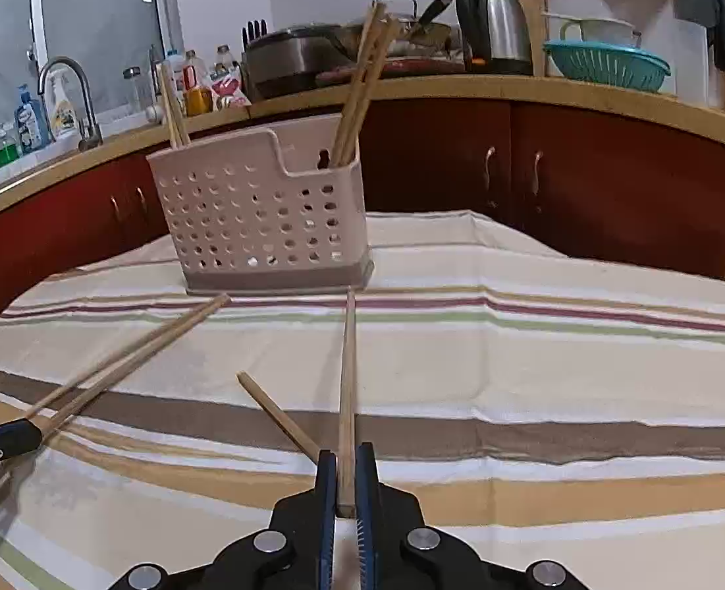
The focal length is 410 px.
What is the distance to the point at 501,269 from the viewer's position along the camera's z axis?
1.136ft

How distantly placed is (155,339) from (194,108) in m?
1.202

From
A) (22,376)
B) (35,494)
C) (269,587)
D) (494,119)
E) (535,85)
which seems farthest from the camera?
(494,119)

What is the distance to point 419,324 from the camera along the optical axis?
284 mm

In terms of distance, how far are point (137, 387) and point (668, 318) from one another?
421 millimetres

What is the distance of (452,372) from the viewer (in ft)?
0.769

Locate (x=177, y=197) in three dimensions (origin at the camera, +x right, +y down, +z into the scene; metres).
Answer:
(-0.161, -0.092, 0.325)

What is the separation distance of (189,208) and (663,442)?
0.387 metres

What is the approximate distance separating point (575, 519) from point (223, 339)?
0.264m

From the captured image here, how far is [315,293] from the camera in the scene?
342 millimetres

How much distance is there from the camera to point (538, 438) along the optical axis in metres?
0.182

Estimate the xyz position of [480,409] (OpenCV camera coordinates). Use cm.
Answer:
(6.4, 6.0, 20.5)

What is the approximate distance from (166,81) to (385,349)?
34.7 centimetres

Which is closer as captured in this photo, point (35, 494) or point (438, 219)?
point (35, 494)

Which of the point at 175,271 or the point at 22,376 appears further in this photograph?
the point at 175,271

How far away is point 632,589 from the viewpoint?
0.102 m

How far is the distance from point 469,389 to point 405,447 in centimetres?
5.5

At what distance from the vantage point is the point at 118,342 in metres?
0.316

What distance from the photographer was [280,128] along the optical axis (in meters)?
0.335

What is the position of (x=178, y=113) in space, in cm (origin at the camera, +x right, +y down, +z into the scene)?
(-18.0, -19.1, 34.9)

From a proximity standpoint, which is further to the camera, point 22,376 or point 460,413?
point 22,376

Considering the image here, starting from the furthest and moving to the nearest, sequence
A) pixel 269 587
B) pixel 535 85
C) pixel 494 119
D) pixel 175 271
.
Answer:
pixel 494 119 → pixel 535 85 → pixel 175 271 → pixel 269 587

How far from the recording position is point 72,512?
6.22 inches
